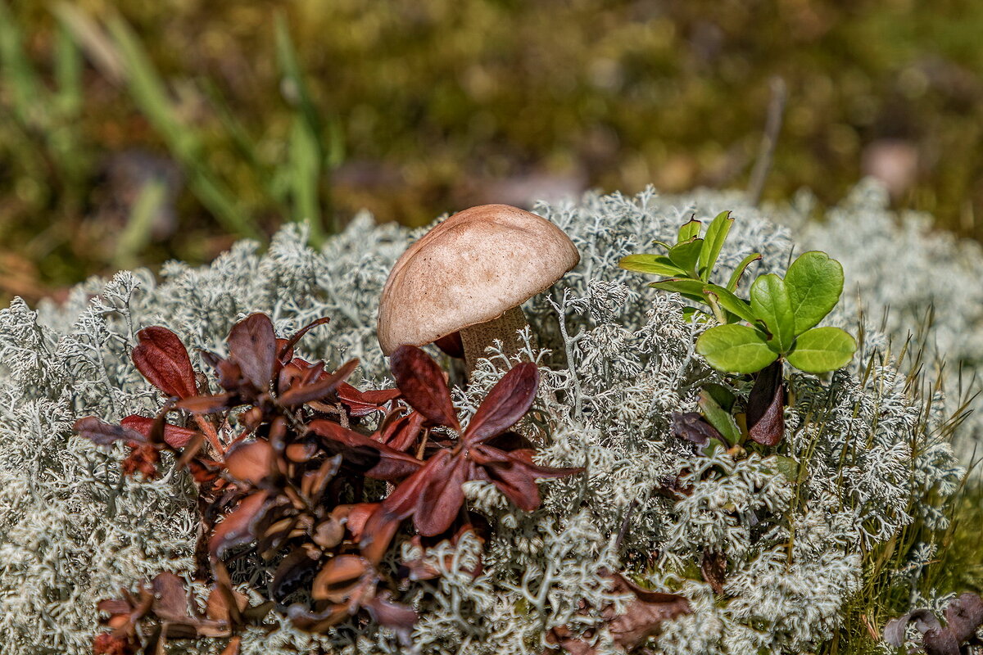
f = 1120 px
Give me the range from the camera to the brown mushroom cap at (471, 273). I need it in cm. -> 22.1 centimetres
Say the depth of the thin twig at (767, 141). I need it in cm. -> 36.9 centimetres
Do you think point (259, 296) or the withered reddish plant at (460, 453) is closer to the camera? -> the withered reddish plant at (460, 453)
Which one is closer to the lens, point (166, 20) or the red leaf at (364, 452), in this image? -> the red leaf at (364, 452)
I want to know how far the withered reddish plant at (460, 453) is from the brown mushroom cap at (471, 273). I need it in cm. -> 3.6 centimetres
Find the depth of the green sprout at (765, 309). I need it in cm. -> 21.5 centimetres
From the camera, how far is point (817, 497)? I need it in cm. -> 22.9 centimetres
